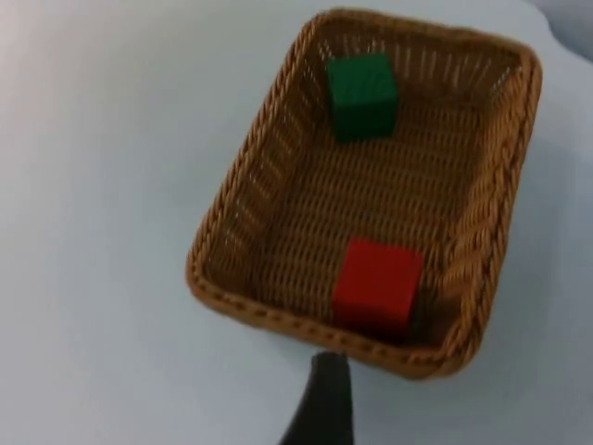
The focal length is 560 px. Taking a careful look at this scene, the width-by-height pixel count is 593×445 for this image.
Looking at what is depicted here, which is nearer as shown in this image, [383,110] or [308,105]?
[383,110]

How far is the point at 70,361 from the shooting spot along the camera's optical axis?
1.357ft

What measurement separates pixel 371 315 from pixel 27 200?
1.038ft

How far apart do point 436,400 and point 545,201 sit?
18.4cm

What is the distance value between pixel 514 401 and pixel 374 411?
0.092 meters

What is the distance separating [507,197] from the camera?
379 mm

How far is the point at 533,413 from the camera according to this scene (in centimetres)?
37.2

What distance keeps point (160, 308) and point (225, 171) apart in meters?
0.132

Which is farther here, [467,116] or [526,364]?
[467,116]

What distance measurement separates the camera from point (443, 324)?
367 mm

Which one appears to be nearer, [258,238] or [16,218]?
[258,238]

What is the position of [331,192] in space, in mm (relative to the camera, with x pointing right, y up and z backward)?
(29, 37, -454)

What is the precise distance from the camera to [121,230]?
0.464m

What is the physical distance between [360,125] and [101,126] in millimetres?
239

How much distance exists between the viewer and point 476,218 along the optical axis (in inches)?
15.62

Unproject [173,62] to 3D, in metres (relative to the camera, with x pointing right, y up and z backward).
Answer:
(-0.118, 0.171, -0.552)

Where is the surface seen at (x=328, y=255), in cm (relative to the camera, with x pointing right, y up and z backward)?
(2.5, -1.3, -42.6)

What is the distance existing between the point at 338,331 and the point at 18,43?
0.466 m

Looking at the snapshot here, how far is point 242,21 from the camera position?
57.3 centimetres

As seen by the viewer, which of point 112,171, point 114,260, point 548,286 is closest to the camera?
point 548,286

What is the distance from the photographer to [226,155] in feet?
1.618

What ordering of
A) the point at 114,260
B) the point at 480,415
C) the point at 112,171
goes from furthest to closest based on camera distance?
the point at 112,171
the point at 114,260
the point at 480,415

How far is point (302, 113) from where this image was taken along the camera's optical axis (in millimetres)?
468
